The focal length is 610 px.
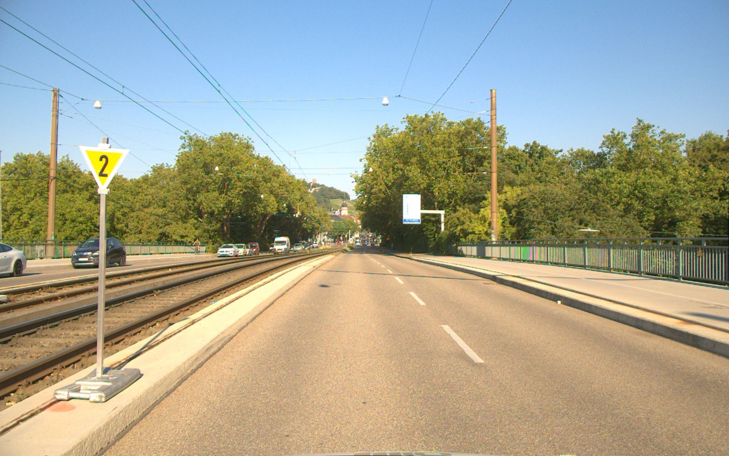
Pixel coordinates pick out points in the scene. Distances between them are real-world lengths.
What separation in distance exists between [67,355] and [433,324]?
5.58 m

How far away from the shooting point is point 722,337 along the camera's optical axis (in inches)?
320

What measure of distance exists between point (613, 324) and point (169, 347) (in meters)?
7.24

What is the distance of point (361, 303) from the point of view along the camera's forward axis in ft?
42.9

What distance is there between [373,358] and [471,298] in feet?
25.1

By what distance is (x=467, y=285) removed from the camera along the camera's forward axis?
1836 cm

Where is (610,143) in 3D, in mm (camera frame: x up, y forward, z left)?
(6901, 54566, -21389)

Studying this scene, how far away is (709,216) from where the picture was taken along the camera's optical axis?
50847 mm

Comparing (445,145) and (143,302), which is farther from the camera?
(445,145)

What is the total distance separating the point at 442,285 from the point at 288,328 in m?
9.54

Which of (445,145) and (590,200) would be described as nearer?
(590,200)

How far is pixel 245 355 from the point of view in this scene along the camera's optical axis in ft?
24.2

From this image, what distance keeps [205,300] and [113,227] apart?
51921 mm

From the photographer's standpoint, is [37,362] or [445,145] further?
[445,145]

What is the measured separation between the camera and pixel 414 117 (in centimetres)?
7270

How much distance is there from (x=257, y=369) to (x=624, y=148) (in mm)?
53514

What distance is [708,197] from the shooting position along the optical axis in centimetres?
5190

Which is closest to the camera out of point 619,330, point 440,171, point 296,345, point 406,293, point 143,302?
point 296,345

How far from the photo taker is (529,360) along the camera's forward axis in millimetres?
7276

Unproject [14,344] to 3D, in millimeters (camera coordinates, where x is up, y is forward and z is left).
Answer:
(-1504, 8056, 4677)

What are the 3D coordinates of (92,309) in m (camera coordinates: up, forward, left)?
(-1.44, 10.80, 4.91)

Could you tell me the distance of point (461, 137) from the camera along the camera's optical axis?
7139cm

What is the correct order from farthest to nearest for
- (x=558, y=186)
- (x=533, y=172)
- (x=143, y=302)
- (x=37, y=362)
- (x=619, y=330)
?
(x=533, y=172) > (x=558, y=186) > (x=143, y=302) > (x=619, y=330) > (x=37, y=362)
